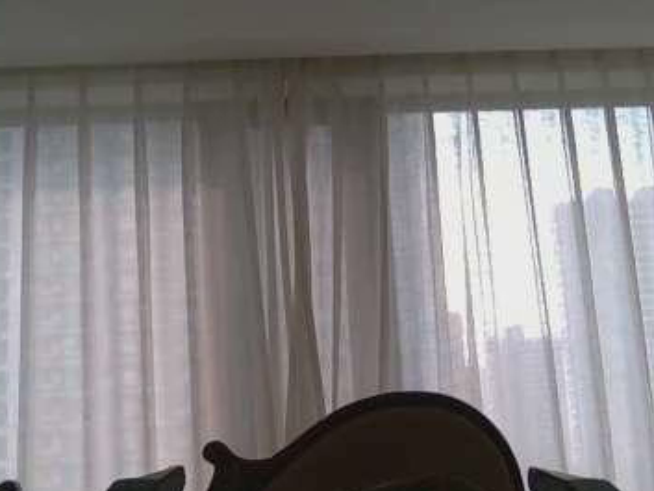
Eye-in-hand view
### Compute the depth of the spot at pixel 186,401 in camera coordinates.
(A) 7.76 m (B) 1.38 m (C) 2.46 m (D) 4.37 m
(C)

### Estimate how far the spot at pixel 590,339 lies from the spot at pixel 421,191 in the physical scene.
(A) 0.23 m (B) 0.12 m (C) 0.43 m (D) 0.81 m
(D)

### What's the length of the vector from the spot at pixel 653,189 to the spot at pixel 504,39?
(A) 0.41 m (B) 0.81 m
(B)

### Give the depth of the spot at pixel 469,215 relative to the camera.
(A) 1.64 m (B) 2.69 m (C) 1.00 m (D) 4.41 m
(B)

